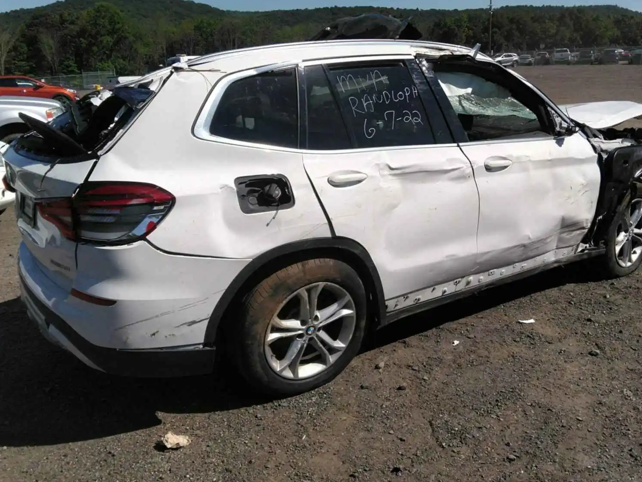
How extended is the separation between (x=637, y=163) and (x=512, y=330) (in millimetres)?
1717

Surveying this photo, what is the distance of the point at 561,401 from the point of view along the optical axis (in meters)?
3.41

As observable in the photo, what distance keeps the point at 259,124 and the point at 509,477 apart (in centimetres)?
205

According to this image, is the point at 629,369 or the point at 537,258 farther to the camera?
the point at 537,258

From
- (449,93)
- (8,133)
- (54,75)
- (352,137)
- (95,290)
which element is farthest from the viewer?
(54,75)

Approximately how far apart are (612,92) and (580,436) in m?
25.2

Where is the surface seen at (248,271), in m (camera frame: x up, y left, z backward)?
(-0.15, 0.35, -3.10)

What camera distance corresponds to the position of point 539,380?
363cm

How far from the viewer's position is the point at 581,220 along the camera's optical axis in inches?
179

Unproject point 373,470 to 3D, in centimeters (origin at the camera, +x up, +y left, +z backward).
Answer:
(-105, -24, -293)

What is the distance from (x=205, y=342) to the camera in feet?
10.3

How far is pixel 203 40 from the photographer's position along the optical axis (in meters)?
73.7

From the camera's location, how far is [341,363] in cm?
362

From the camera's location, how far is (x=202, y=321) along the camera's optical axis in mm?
3074

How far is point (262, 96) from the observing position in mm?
3305

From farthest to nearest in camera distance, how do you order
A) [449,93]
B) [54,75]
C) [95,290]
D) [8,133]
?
[54,75] → [8,133] → [449,93] → [95,290]

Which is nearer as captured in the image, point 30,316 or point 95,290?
point 95,290

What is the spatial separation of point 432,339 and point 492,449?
122 cm

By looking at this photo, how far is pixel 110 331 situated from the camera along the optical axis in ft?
9.64

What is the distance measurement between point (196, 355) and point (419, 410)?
1204 mm

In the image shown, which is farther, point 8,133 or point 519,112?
point 8,133

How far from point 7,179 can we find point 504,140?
3.07m

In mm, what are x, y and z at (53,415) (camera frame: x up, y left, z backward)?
(-931, 1426, -3456)
